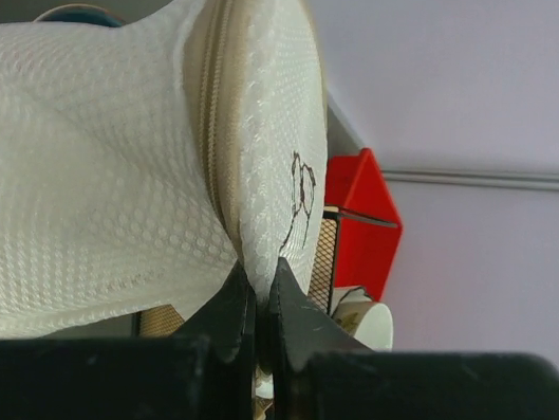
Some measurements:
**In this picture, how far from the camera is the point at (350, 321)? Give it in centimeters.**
About 39.3 cm

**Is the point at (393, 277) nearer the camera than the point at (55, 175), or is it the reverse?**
The point at (55, 175)

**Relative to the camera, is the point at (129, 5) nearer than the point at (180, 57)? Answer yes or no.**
No

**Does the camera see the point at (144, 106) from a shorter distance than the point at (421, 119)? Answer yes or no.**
Yes

